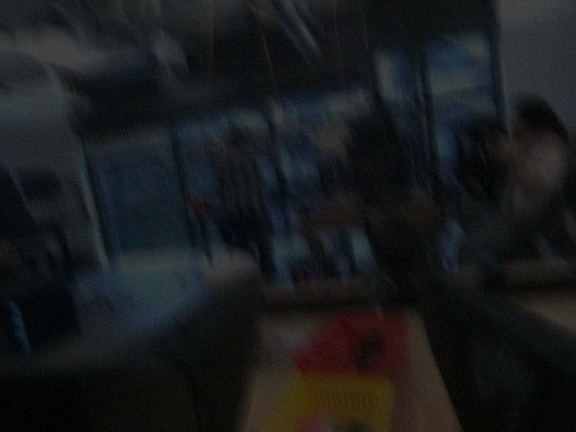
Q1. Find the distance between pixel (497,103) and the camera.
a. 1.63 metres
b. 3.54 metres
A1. b

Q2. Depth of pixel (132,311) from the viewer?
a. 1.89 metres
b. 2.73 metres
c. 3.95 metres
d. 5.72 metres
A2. c

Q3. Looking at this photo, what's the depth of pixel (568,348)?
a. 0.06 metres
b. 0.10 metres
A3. a

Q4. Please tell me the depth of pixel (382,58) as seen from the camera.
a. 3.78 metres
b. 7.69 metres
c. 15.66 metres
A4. a

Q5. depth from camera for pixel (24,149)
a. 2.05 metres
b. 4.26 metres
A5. b

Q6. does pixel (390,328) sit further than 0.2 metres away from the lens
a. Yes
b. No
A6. a

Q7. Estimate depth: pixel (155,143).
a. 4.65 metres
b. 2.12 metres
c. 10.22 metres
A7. a

